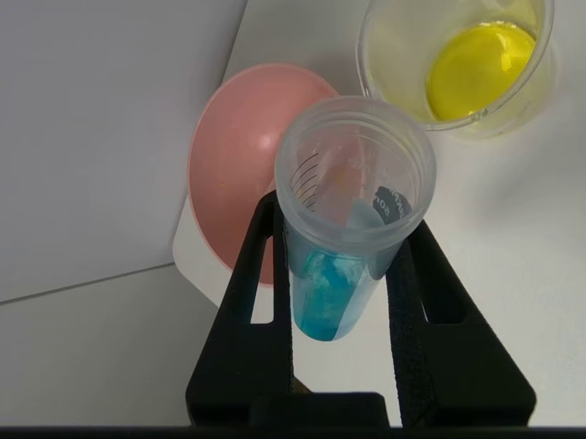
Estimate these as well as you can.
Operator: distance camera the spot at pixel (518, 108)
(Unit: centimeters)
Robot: 24.6 cm
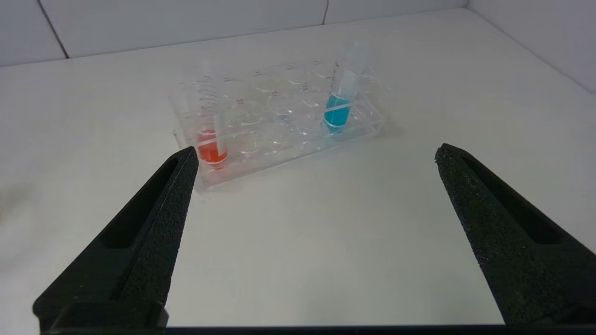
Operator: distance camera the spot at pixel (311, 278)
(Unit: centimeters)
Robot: 28.1 cm
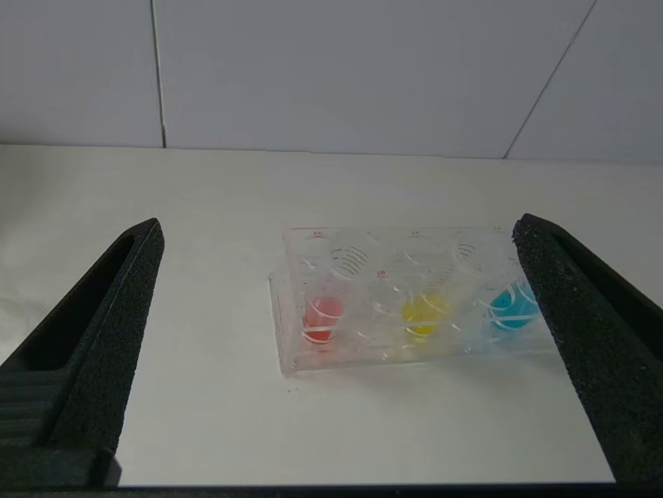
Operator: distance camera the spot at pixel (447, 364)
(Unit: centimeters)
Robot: 35.3 cm
